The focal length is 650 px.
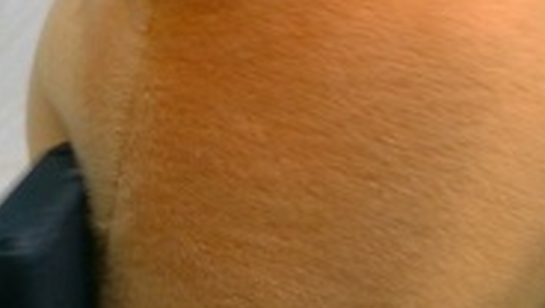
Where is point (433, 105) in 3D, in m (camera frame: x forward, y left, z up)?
(0.068, -0.017, 0.005)

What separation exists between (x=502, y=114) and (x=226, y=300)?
36 millimetres

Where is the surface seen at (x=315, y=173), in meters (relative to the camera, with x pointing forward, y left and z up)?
(0.069, -0.005, -0.002)

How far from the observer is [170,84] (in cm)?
7.1

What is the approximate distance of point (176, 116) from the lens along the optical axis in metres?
0.071

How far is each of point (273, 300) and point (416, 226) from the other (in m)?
0.017

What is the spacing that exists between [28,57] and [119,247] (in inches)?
7.17

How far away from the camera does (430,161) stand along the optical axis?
0.069 meters

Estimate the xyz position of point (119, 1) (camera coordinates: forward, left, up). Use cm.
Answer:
(7.4, 1.8, 1.8)

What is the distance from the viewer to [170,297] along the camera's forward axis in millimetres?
73

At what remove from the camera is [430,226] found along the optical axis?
0.228 feet

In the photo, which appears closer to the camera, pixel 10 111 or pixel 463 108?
pixel 463 108

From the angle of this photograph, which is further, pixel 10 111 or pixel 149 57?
pixel 10 111

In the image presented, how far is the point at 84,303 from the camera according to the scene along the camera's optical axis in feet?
0.252

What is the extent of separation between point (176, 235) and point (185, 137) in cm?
1.1

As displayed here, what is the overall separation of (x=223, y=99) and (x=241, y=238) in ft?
0.050

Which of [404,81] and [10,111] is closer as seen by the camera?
[404,81]

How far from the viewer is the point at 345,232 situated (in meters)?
0.070

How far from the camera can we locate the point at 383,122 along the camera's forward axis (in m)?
0.069

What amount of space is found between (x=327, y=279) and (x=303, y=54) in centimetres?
2.4

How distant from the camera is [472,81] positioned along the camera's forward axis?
69 millimetres
